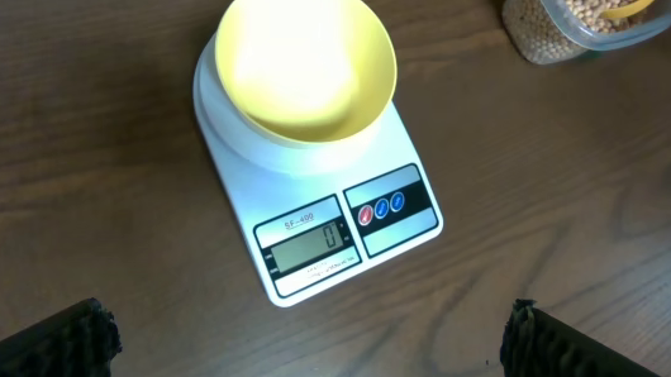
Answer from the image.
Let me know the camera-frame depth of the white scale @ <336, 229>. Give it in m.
Close to 0.305 m.
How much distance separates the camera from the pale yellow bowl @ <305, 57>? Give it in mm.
The depth is 302 mm.
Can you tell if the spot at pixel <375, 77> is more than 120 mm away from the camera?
yes
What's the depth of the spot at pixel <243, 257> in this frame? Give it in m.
Approximately 0.300 m.
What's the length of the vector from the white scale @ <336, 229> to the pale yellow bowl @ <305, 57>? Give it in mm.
Roughly 129 mm.
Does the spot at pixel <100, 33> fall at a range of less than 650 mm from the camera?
yes
